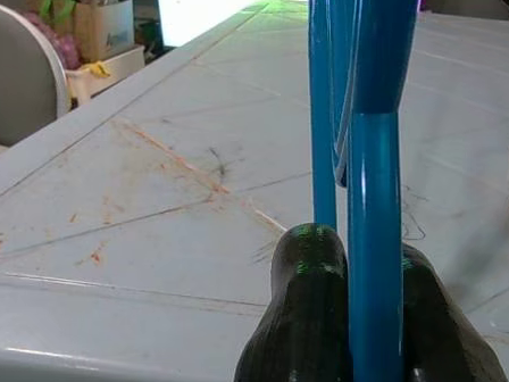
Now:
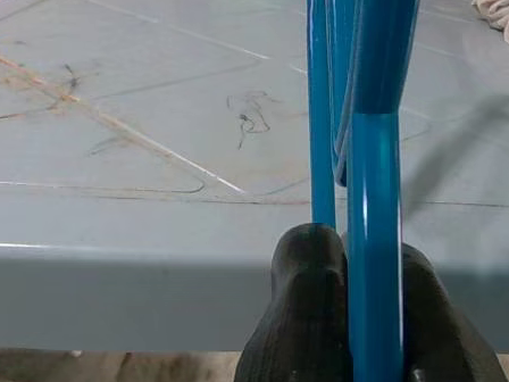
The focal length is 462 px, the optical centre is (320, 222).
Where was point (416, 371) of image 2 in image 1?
on the gripper
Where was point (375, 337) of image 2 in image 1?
on the gripper
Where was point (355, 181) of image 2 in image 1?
on the gripper
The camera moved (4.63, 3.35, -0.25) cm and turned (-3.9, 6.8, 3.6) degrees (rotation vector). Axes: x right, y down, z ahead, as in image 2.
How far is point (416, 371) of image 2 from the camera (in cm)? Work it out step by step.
In image 1: it moves with the camera, so can't triangulate
Depth ≈ 5.9 cm
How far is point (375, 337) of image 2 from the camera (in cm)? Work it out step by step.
In image 1: it moves with the camera, so can't triangulate
Depth ≈ 5.8 cm
